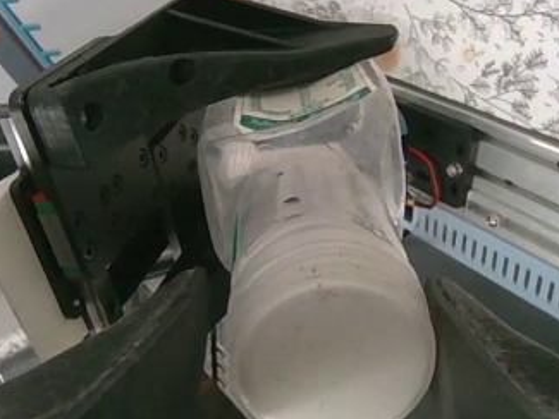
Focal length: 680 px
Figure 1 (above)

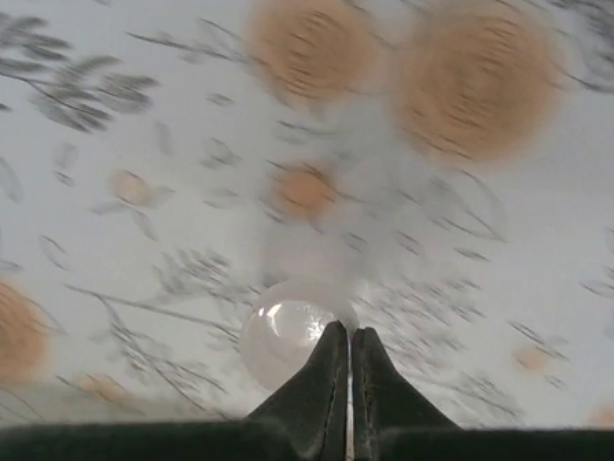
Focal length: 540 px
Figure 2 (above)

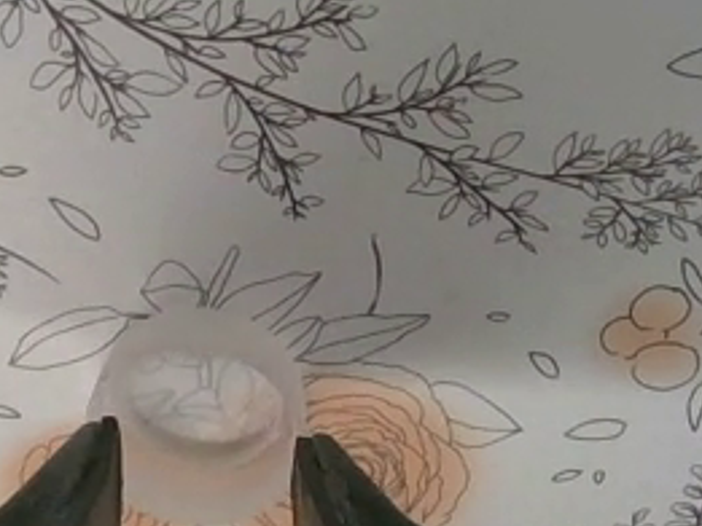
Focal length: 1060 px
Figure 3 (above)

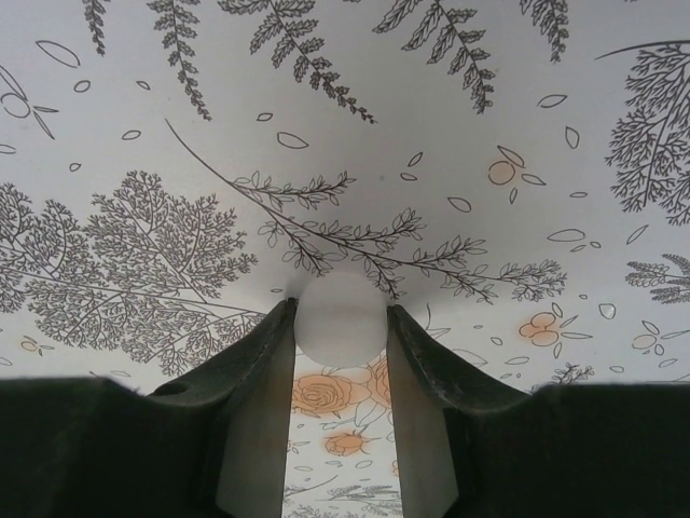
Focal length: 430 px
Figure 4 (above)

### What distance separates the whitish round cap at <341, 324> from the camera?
13.6cm.

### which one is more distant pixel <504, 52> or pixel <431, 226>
Pixel <431, 226>.

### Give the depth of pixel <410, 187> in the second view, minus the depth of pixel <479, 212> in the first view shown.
-39.4cm.

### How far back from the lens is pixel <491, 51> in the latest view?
10.0cm.

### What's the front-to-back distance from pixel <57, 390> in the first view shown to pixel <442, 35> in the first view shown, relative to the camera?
44.5cm.

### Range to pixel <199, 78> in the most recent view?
10.6cm.

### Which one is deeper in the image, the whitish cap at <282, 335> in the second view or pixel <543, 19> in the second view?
The whitish cap at <282, 335> in the second view.

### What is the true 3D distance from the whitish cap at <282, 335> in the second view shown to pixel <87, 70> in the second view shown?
9.1cm.

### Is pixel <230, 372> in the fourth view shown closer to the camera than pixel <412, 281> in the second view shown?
Yep.

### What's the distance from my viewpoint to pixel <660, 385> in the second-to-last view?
16.4cm.

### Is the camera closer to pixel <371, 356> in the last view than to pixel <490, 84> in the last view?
Nope.

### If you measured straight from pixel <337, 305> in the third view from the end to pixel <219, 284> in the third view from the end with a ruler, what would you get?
3.7cm.

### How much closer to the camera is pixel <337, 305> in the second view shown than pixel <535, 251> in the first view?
33.9cm.

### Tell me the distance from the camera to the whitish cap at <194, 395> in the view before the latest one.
16.2cm.

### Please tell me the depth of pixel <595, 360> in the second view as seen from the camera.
16.4cm.

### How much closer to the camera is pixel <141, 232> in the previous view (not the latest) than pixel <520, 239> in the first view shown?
36.1cm.

